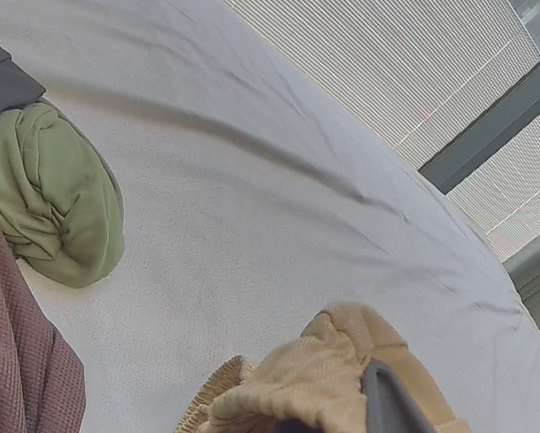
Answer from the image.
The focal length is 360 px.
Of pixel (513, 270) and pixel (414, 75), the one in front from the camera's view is pixel (414, 75).
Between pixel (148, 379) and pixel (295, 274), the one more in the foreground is pixel (148, 379).
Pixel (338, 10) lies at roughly 41.8 inches from the camera.
